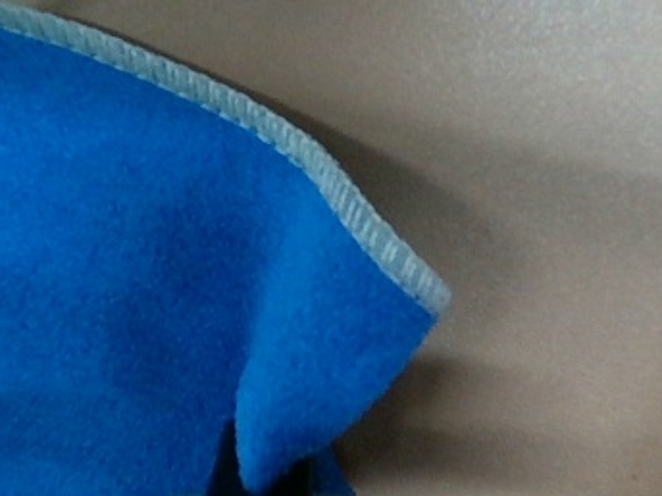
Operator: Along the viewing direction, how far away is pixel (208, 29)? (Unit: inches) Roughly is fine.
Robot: Approximately 5 in.
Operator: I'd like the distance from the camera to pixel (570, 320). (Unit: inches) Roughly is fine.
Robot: Approximately 6 in.
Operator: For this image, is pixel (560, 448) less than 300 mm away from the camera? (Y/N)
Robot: Y.
